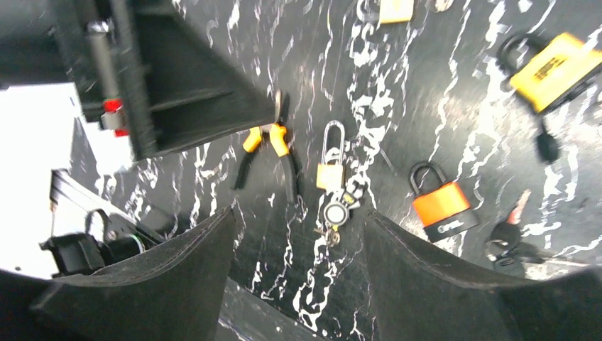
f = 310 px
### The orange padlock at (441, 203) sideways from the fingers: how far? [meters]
right: 0.133 meters

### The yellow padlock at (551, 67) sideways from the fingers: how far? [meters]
right: 0.195 meters

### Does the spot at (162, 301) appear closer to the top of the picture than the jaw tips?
no

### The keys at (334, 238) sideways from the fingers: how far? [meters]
right: 0.046 meters

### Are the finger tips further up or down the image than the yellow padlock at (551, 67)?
down

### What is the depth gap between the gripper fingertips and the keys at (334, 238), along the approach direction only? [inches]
around 3.4 inches

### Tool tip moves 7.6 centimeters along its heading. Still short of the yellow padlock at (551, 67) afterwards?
yes

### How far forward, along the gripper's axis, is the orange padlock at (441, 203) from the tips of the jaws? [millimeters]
around 71 millimeters

